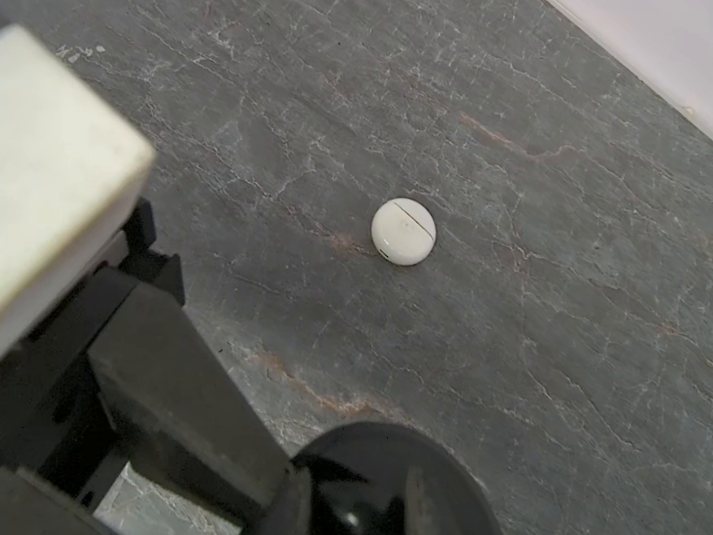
For the white puck, the width is 0.05m.
